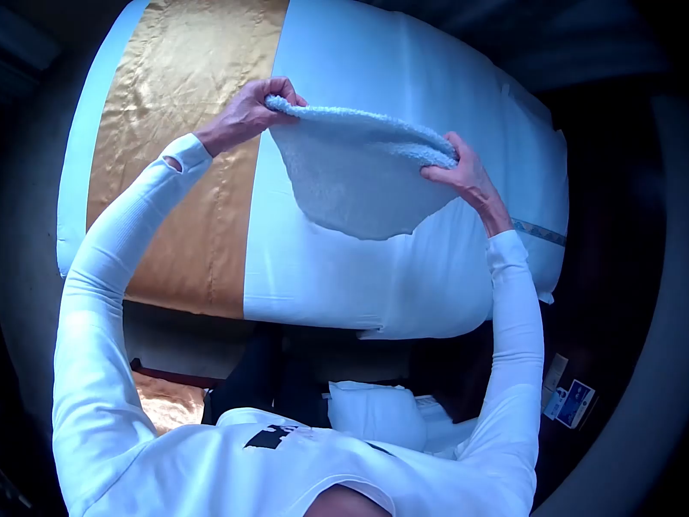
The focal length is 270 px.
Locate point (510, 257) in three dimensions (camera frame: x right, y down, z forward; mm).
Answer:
(213, -1, 293)

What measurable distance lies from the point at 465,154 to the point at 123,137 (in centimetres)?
75.7

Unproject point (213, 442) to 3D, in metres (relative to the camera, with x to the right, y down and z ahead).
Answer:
(-0.120, 0.179, 0.187)

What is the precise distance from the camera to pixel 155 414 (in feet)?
2.175

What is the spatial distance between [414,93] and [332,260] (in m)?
0.544

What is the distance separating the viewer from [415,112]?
2.175 ft

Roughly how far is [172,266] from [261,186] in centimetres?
30.5

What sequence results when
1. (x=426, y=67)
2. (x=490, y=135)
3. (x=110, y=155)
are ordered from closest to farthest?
(x=110, y=155)
(x=426, y=67)
(x=490, y=135)

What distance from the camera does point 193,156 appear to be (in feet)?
0.743

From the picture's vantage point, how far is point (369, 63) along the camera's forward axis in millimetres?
605

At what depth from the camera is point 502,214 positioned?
0.973 ft

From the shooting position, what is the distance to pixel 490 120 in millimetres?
726

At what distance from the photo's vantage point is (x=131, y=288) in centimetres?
55.4

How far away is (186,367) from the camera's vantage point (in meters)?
0.958

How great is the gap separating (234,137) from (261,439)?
1.086 ft

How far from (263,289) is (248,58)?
2.020 feet

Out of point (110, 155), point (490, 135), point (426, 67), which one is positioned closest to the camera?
point (110, 155)

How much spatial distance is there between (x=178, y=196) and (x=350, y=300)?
1.814ft

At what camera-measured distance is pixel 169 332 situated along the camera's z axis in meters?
0.947

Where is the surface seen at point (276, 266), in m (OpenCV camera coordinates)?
(-0.165, 0.020, 0.632)

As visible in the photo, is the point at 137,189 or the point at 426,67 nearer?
the point at 137,189

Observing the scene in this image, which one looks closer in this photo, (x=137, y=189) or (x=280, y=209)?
(x=137, y=189)

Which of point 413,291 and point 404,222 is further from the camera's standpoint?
point 413,291
